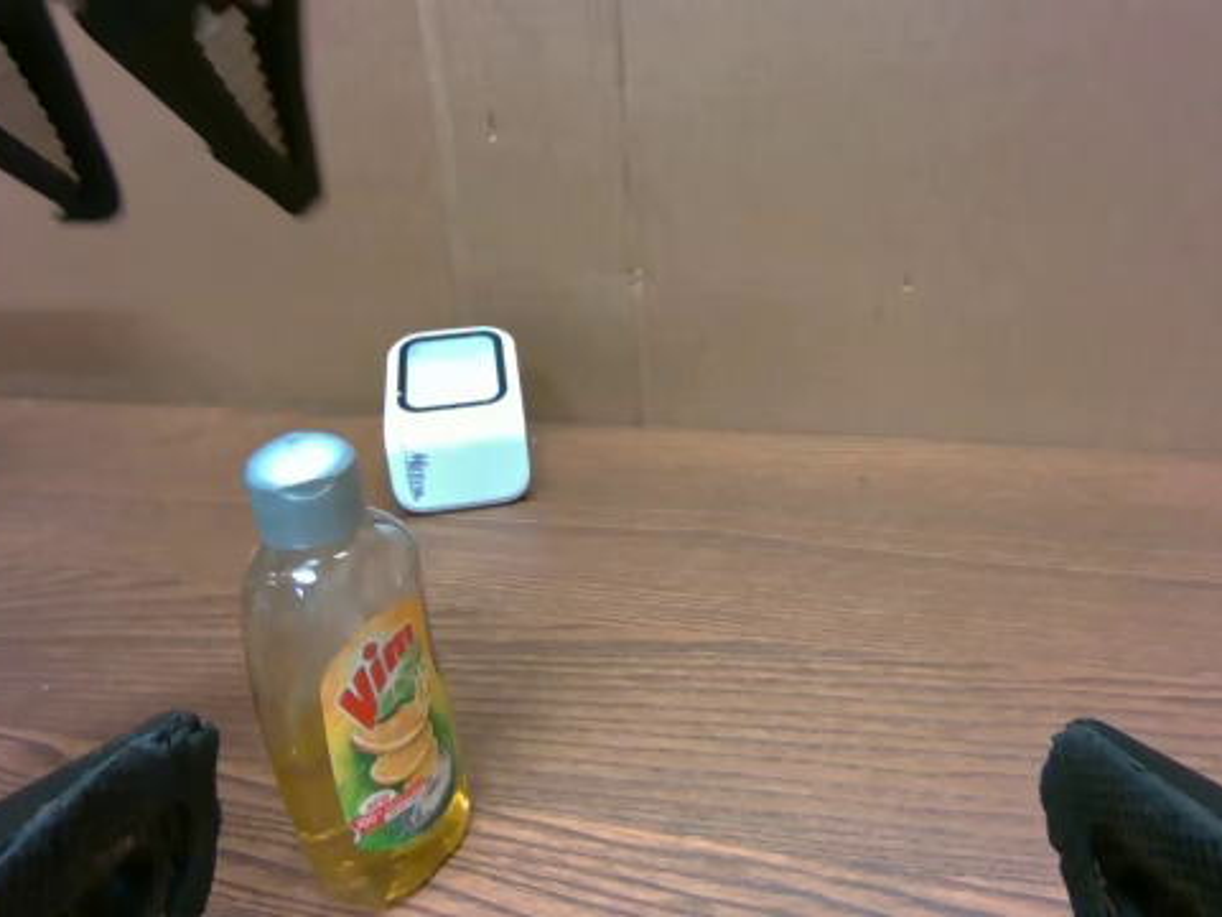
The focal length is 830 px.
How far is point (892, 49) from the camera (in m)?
0.51
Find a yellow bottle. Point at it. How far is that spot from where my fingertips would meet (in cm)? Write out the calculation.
Where the fingertips would meet: pixel (650, 758), depth ~ 9.5 cm
Yellow bottle: pixel (350, 699), depth ~ 25.1 cm
Forward = object depth - fingertip depth = 25.1 - 9.5 = 15.6 cm
Right of the fingertips ~ -9.2 cm
Down from the fingertips ~ 3.9 cm
Total distance = sqrt(forward**2 + right**2 + down**2) = sqrt(15.6**2 + (-9.2)**2 + 3.9**2) = 18.5 cm
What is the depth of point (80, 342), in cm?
77.4
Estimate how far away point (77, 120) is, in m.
0.27
